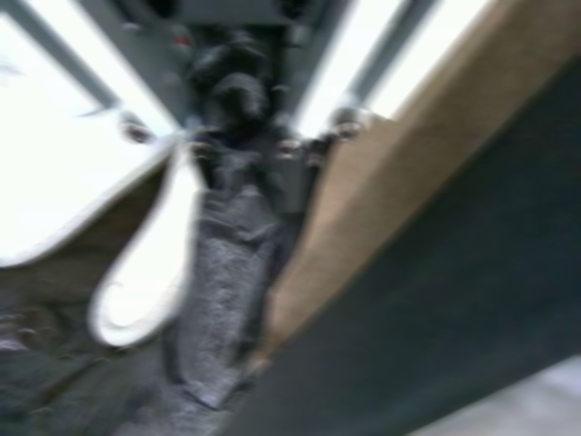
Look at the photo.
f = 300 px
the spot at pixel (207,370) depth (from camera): 0.128 m
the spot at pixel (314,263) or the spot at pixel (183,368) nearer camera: the spot at pixel (183,368)
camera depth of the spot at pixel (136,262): 0.181 m
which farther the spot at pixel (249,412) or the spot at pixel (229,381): the spot at pixel (249,412)
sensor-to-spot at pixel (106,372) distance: 0.161 m
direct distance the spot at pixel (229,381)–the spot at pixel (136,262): 0.093 m
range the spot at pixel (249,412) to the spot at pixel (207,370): 0.326 m
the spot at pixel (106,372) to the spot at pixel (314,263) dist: 0.451 m
